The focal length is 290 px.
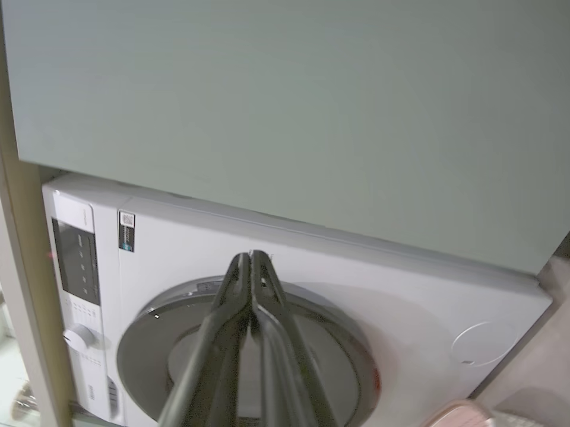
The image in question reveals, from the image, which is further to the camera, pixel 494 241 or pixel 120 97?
pixel 494 241

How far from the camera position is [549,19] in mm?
344

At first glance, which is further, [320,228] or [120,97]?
[320,228]

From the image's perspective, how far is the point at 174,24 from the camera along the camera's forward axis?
0.33 metres

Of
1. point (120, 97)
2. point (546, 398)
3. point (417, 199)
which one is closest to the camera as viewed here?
point (120, 97)

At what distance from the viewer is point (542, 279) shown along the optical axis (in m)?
0.49

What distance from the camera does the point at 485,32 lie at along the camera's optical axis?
1.143 ft

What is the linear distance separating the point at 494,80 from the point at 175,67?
384mm

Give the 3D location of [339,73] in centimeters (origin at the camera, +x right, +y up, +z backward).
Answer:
(6.5, 16.8, -35.9)

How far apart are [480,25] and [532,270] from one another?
360mm

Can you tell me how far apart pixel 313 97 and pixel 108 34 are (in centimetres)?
26.3

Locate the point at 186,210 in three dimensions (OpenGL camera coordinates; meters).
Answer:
(-0.152, 0.005, -0.438)

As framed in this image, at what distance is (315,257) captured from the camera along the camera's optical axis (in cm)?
45.2

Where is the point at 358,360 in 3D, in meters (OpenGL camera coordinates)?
(0.114, -0.232, -0.477)

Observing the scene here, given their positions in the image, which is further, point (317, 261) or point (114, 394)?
point (114, 394)

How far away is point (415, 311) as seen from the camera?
49.7cm

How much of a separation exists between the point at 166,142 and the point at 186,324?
0.30 m

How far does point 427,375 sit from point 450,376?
4.1cm

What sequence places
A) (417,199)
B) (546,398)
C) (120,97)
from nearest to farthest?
(120,97) < (417,199) < (546,398)

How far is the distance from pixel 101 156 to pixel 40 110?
10.2cm

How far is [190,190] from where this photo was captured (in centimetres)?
40.6

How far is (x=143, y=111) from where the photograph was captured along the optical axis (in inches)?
14.33

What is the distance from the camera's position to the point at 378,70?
14.16 inches
